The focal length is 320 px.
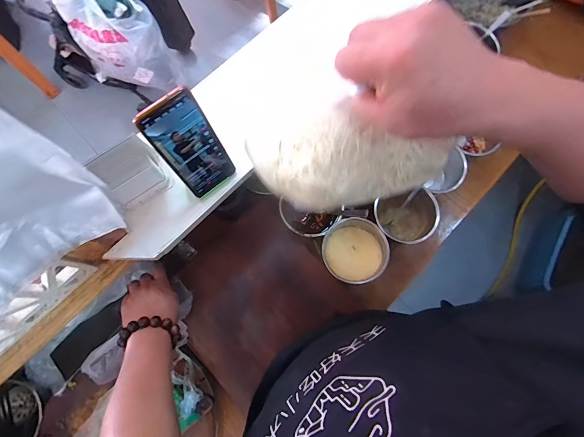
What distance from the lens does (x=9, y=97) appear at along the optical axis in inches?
66.31

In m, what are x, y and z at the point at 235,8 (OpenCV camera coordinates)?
(-0.312, -1.173, 1.767)

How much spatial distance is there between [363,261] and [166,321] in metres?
0.392

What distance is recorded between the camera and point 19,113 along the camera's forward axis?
5.640 ft

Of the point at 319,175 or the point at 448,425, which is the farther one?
the point at 319,175

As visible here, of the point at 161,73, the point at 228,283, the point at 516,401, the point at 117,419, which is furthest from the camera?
the point at 161,73

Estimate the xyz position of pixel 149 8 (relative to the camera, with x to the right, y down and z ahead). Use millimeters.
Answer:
(-499, -737, 1114)

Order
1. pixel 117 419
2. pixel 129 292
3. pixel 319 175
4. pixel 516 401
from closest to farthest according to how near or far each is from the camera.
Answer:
pixel 516 401 < pixel 319 175 < pixel 117 419 < pixel 129 292

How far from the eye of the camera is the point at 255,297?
659 mm

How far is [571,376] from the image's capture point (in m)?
0.210

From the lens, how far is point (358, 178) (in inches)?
12.61

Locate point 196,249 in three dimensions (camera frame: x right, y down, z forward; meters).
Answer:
(-0.211, 0.070, 0.703)

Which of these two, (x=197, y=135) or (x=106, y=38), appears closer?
(x=197, y=135)

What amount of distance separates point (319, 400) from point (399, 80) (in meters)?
0.292

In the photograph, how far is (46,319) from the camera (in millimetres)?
510

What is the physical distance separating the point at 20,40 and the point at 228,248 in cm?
197.1

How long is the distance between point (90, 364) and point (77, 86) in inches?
60.88

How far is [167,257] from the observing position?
2.238 feet

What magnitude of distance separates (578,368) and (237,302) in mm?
542

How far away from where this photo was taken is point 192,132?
0.413 metres

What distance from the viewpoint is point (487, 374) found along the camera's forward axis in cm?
24.0

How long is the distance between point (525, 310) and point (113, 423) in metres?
0.445

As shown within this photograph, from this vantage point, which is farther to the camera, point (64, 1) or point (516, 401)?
point (64, 1)
